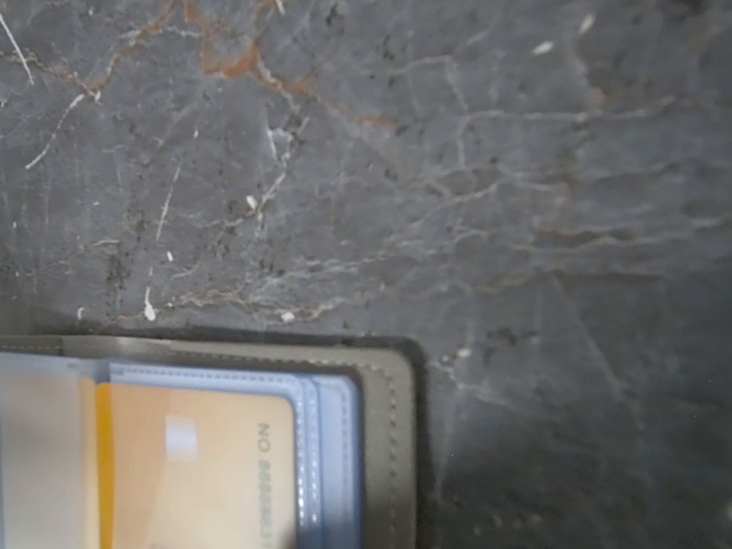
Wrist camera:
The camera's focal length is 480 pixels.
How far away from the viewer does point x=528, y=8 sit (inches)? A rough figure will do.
3 inches or so.
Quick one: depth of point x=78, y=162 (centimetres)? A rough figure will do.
About 13 centimetres from the camera.
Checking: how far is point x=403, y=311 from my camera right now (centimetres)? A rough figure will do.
Roughly 9 centimetres.
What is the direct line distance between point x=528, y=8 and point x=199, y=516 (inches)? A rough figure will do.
Close to 4 inches.
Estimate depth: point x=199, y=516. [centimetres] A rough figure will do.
Approximately 10 centimetres.
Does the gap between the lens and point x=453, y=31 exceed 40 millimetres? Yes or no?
Yes.
